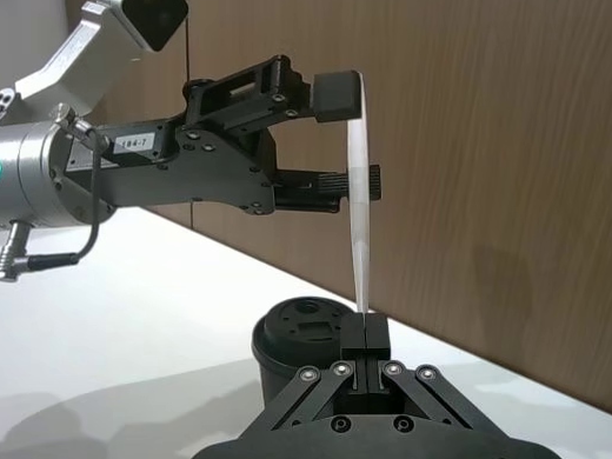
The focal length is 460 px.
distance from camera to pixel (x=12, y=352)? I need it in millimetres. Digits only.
462
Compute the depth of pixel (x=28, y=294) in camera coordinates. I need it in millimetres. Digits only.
557
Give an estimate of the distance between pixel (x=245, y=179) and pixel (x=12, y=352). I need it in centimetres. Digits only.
37
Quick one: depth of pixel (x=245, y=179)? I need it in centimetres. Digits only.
23
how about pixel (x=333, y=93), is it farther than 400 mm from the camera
No
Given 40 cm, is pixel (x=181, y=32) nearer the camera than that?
No
